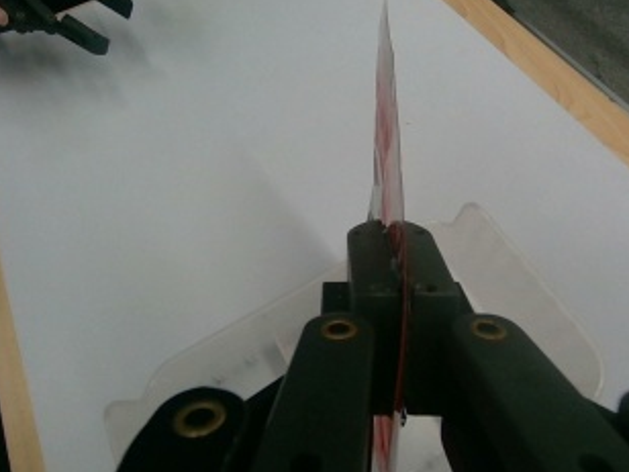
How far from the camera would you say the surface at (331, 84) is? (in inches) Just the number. 17.2
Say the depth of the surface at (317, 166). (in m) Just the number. 0.398
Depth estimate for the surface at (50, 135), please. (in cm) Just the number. 44.9
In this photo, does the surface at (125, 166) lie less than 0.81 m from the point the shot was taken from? Yes.
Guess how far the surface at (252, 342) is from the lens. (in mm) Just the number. 312
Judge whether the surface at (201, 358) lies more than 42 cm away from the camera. No.
